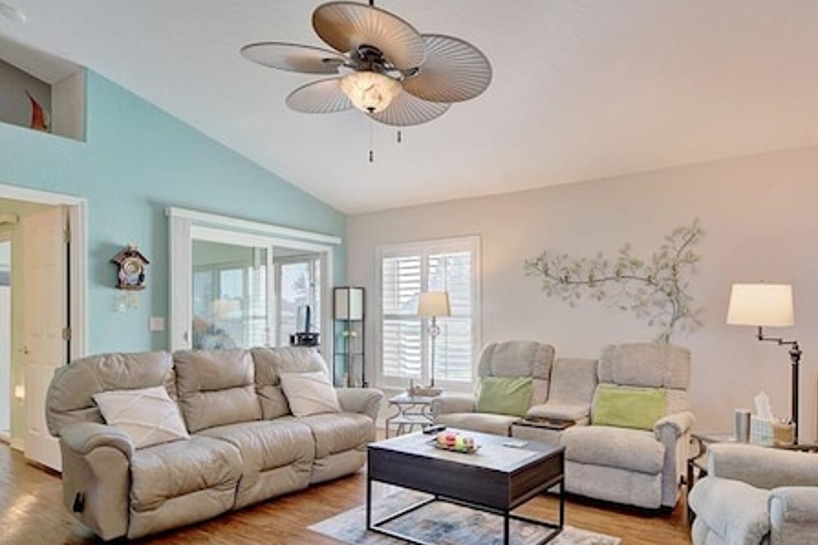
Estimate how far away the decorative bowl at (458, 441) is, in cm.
311.5
